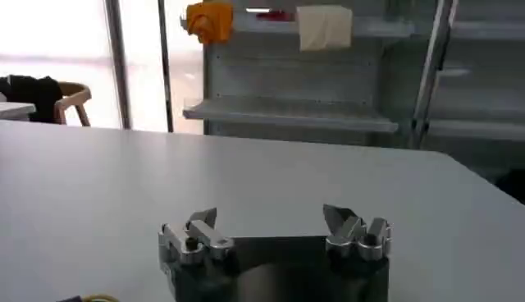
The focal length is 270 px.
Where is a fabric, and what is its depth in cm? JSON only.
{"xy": [325, 20], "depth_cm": 100.5}
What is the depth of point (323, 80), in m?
1.42
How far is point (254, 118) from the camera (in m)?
1.14
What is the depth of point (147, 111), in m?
1.87
